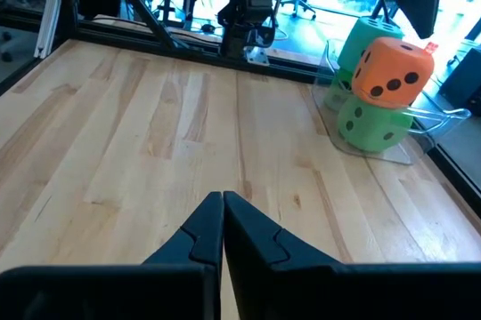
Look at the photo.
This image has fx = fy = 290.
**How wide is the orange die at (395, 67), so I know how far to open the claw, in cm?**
Maybe 9.4cm.

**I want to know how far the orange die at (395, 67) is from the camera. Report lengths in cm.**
About 40.6cm from the camera.

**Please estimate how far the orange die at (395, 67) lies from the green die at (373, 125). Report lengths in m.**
roughly 0.093m

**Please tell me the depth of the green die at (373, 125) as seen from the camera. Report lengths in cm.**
It's roughly 45.8cm from the lens.

